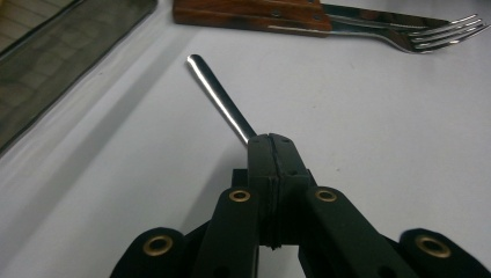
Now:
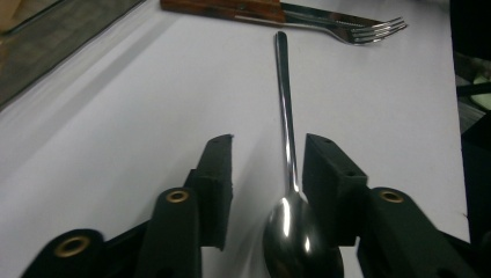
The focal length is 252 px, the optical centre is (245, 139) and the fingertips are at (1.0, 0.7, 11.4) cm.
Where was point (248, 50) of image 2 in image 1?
[290, 71]
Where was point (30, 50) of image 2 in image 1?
[4, 98]
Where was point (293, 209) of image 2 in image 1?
out of view
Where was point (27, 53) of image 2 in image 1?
[0, 103]
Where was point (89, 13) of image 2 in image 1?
[83, 35]
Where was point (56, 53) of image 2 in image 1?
[39, 98]
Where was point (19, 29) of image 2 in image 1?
out of view
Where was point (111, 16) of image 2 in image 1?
[112, 37]
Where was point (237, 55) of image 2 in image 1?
[278, 78]
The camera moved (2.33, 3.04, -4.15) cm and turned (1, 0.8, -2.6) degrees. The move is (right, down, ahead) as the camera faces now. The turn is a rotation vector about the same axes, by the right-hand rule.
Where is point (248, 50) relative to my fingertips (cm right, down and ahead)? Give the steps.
Match in image 1: (290, 71)
Lens distortion: small
Corrected for the turn = (290, 71) rotated by (-1, -0.8, 2.6) degrees = (289, 78)
Parallax in x = 289 - 248 = 41 px
Pixels from centre = 289 - 245 = 44 px
Depth = (focal length · move right - pixels from centre · move ahead) / parallax = (252 · 2.33 - 44 · (-4.15)) / 41 = (587.16 - (-182.6)) / 41 = 769.76 / 41 = 18.8 cm
Right of the camera = (x - centre x) · depth / focal length = (248 - 245) · 18.8 / 252 = 0.2 cm
Down from the camera = (y - centre y) · depth / focal length = (50 - 139) · 18.8 / 252 = -6.6 cm
From the fingertips = (right, down, depth) - fingertips = (0.2, -6.6, 18.8) - (1.0, 0.7, 11.4) = (-0.8, -7.3, 7.4) cm
Between the fingers? no
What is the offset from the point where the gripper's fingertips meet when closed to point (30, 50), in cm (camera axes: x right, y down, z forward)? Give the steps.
Match in image 1: (4, 98)
Lens distortion: small
Corrected for the turn = (4, 98) rotated by (-1, -0.8, 2.6) degrees = (0, 91)
Parallax in y = 91 - 50 = 41 px
Pixels from centre = 91 - 139 = -48 px
Depth = (focal length · move down - pixels from centre · move ahead) / parallax = (252 · 3.04 - (-48) · (-4.15)) / 41 = (766.08 - 199.2) / 41 = 566.88 / 41 = 13.8 cm
Right of the camera = (x - centre x) · depth / focal length = (30 - 245) · 13.8 / 252 = -11.8 cm
Down from the camera = (y - centre y) · depth / focal length = (50 - 139) · 13.8 / 252 = -4.9 cm
From the fingertips = (right, down, depth) - fingertips = (-11.8, -4.9, 13.8) - (1.0, 0.7, 11.4) = (-12.8, -5.6, 2.4) cm
Between the fingers? no
